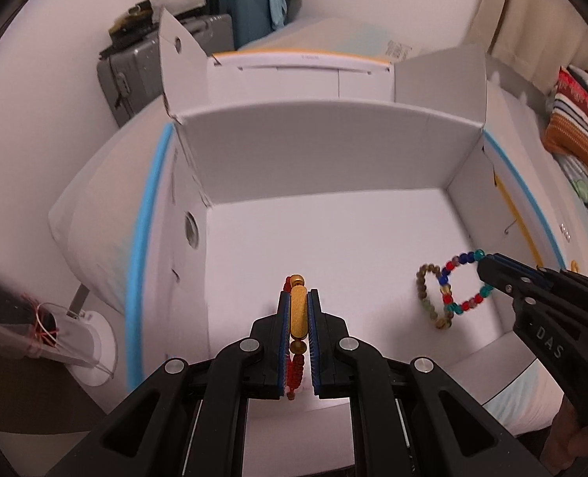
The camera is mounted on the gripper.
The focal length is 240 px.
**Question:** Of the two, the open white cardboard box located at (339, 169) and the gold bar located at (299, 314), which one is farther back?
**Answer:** the open white cardboard box

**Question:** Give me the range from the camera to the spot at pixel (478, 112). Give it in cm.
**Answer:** 20.0 centimetres

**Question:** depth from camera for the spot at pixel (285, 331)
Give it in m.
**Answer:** 0.087 metres

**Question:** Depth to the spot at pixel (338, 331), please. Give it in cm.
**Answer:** 8.7 centimetres

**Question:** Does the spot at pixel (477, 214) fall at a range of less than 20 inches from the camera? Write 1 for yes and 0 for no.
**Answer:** 1

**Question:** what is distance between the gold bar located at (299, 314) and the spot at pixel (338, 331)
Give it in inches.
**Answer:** 1.0 inches

